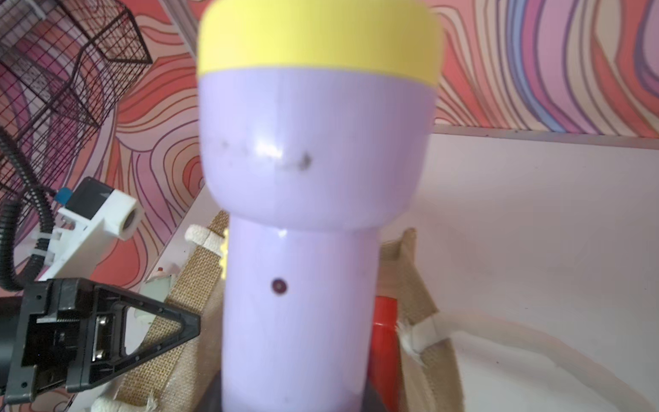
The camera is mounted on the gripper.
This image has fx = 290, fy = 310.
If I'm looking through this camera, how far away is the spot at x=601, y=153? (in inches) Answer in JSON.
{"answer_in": 18.8}

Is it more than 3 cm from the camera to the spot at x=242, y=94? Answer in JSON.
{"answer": true}

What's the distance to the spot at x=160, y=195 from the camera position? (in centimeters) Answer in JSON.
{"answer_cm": 58.7}

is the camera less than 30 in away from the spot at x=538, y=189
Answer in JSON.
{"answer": true}

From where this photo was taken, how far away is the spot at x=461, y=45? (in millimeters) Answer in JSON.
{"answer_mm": 462}

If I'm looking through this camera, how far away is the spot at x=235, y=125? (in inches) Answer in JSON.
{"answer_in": 2.0}

